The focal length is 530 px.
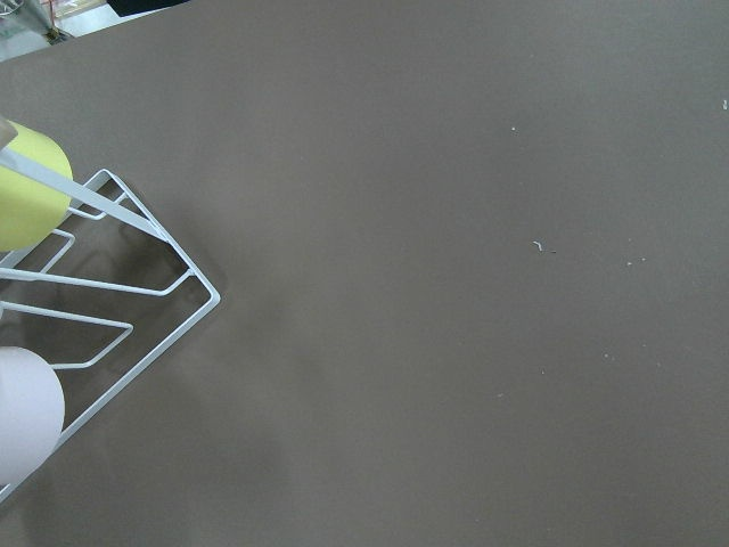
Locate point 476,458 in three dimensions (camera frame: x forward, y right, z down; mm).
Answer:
(344, 72, 118)

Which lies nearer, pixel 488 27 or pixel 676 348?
pixel 676 348

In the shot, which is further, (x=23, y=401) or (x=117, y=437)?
(x=117, y=437)

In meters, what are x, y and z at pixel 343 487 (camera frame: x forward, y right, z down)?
(0.349, -0.014, 0.139)

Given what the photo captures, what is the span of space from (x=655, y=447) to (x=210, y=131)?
0.38 meters

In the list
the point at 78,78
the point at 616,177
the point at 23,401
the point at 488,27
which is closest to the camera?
the point at 23,401

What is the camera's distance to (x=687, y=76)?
14.64 inches

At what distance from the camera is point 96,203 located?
0.972ft

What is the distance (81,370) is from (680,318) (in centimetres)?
41.2

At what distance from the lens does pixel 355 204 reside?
14.96 inches

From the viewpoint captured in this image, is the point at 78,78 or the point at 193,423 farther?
the point at 78,78

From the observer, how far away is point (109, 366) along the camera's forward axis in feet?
1.24

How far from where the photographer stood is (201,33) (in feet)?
1.36

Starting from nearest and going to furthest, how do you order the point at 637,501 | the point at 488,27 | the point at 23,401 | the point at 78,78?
the point at 23,401 < the point at 637,501 < the point at 488,27 < the point at 78,78

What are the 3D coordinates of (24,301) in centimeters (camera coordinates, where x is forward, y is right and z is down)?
(39.1, -25.2, 1.8)

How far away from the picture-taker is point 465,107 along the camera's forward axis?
38.4 cm

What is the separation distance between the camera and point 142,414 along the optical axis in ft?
1.21

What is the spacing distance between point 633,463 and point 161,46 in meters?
0.45

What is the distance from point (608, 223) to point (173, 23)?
36.2 cm

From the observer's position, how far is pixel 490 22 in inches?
15.48

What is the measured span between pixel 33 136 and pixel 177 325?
0.15 meters

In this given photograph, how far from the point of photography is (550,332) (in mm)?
353

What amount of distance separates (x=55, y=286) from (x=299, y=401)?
0.20m
